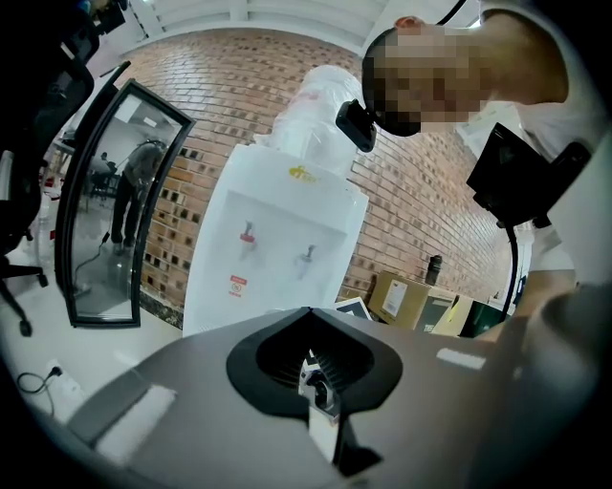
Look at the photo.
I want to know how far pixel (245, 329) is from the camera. 0.066 m.
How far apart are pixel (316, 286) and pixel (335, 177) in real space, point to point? 0.216 m.
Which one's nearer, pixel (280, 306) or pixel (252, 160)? Pixel (252, 160).
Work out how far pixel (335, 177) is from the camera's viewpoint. 0.262 m.
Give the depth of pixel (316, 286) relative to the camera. 0.275 m.
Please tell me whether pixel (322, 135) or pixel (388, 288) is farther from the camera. Pixel (388, 288).
